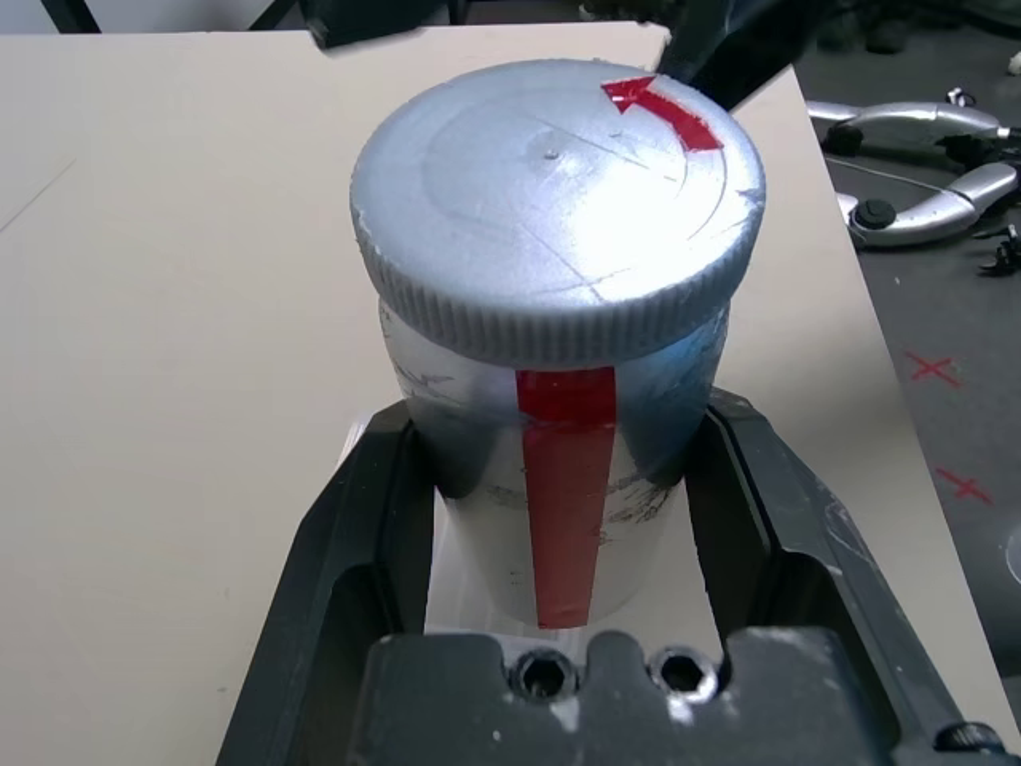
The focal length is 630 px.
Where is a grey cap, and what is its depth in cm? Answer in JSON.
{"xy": [559, 214], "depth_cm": 6.8}
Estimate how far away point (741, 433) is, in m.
0.10
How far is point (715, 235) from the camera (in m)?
0.07
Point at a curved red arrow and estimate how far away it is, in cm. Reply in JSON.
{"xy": [693, 131], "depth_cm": 7.6}
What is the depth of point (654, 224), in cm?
6.7
